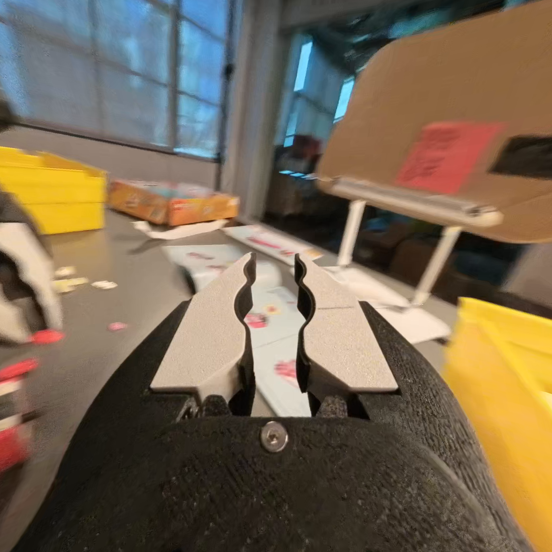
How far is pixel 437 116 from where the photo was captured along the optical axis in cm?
29.4

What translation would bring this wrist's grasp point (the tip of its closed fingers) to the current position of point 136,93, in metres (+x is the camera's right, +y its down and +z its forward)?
(-1.514, -1.962, 2.355)

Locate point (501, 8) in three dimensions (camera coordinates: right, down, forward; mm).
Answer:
(2385, -2832, 2449)

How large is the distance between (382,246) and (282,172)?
2107 mm

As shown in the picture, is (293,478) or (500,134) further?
(500,134)

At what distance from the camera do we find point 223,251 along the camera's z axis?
453mm

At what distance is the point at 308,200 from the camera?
4.394 meters

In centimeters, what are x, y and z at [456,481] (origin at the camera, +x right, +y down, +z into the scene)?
(3.6, 4.1, 4.6)

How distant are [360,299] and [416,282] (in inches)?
101.06

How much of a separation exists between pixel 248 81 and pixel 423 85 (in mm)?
3820

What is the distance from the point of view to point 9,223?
0.658 ft

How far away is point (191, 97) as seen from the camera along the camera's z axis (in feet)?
9.590

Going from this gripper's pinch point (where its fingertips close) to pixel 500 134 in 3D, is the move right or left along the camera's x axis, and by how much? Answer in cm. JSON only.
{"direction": "right", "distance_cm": 24.1}

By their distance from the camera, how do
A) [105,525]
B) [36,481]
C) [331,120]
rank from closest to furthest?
1. [105,525]
2. [36,481]
3. [331,120]

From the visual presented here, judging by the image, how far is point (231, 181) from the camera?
3.720 meters

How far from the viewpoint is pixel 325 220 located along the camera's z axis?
441.0 centimetres

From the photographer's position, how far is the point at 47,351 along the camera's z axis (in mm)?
186

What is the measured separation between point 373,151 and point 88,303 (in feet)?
1.380

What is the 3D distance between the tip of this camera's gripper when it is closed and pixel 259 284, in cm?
19.2

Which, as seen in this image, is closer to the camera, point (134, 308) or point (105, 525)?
point (105, 525)

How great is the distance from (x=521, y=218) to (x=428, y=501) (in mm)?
298

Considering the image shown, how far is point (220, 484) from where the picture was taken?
0.143ft

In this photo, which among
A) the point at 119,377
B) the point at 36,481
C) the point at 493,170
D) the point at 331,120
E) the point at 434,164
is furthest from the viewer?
the point at 331,120

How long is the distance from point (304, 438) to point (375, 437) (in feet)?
0.051

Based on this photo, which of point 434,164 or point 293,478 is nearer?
point 293,478

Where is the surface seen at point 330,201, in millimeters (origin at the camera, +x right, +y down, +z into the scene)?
(1024, -1408, 4354)

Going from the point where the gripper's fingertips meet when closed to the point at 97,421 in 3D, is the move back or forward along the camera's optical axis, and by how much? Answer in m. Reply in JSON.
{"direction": "back", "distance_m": 0.097}
